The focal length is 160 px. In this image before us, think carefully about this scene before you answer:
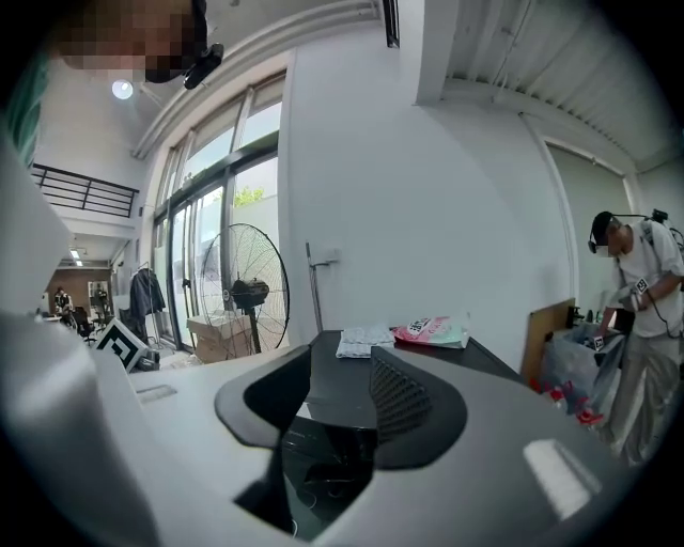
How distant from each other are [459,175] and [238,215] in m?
1.993

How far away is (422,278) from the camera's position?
868 millimetres

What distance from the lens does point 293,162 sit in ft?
3.533

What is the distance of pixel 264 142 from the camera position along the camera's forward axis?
4.589 feet

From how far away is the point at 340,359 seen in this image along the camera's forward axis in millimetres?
459

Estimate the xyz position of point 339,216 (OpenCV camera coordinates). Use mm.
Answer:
(3, -323, 990)

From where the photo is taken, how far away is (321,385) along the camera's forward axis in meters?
0.342

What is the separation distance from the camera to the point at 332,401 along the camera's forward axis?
282mm

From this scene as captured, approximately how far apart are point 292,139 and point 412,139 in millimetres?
916

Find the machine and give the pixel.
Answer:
(486, 361)

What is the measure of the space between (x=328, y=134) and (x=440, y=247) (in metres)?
1.121

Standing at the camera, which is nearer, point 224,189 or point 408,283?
point 408,283

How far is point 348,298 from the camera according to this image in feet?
3.188

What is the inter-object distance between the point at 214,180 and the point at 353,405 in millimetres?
2610

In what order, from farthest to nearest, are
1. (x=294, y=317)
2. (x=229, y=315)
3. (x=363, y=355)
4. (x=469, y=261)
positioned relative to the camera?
1. (x=229, y=315)
2. (x=294, y=317)
3. (x=469, y=261)
4. (x=363, y=355)

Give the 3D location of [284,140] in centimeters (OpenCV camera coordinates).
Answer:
(-44.5, -105.1, 109.8)

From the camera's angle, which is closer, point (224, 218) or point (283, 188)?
point (283, 188)

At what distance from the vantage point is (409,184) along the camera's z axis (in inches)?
34.81
